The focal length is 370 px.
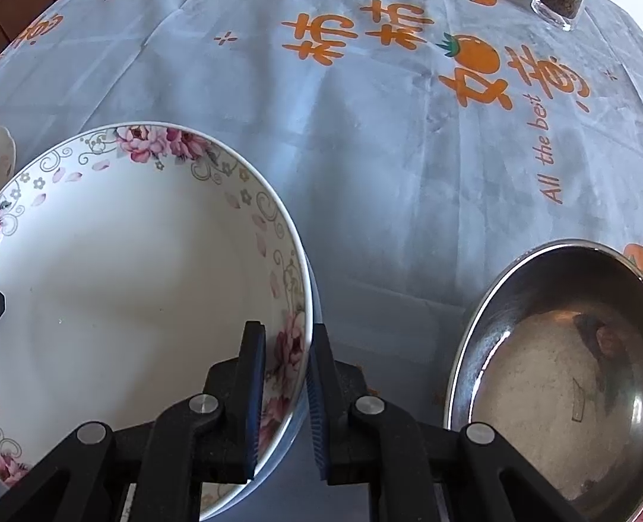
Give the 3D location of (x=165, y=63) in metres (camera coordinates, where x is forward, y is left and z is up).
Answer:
(0.243, 0.123, 0.159)

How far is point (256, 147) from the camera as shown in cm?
20.7

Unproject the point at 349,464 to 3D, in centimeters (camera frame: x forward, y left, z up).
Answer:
(6.7, -0.7, -4.2)

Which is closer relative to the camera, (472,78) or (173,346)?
(173,346)

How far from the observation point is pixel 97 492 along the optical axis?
0.048 meters

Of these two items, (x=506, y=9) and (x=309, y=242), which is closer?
(x=309, y=242)

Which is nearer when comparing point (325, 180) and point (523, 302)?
point (523, 302)

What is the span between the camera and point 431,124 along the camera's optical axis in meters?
0.217

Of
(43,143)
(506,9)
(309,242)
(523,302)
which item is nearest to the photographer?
(523,302)

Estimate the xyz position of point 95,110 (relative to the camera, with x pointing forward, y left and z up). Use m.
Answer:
(0.225, 0.173, 0.117)

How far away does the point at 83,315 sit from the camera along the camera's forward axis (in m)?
0.144

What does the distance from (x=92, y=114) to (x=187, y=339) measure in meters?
0.204

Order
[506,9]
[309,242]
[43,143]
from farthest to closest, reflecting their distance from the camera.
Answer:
[506,9]
[43,143]
[309,242]

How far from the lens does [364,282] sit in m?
0.176

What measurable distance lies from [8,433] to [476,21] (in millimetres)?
462

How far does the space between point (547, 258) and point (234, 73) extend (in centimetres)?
23.1

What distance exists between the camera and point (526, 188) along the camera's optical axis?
20.1 centimetres

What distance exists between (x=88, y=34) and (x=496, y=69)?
406 mm

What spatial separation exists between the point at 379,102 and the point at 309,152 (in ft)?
0.212

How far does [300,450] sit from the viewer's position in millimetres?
145

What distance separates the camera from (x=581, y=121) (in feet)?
0.751

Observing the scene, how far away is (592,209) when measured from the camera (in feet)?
0.645

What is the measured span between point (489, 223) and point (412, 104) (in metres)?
0.096
